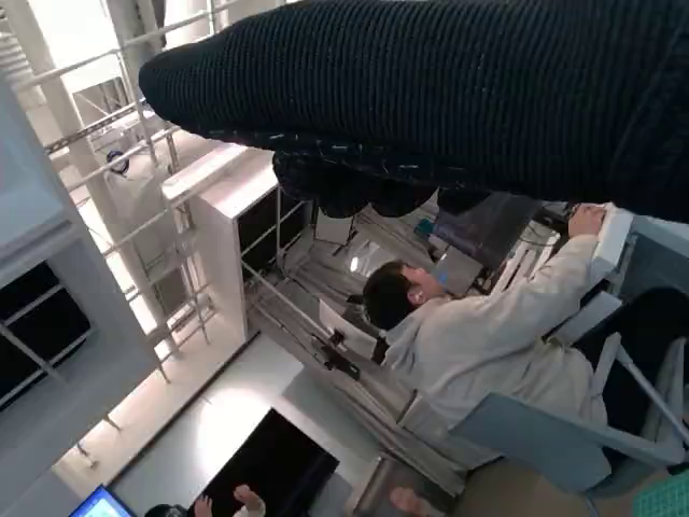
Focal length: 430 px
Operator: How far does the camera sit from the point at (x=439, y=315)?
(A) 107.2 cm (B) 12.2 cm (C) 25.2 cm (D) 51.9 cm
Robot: (A) 107.2 cm
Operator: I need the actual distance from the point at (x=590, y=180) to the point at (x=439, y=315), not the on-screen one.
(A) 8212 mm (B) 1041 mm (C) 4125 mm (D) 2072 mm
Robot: (B) 1041 mm
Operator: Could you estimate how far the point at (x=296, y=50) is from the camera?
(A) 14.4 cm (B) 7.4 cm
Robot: (B) 7.4 cm
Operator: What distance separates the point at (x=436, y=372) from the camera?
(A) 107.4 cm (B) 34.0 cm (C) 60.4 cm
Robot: (A) 107.4 cm
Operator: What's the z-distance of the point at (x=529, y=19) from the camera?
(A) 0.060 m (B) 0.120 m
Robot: (A) 0.060 m
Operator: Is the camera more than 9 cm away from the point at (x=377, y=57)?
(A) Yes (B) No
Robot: (B) No
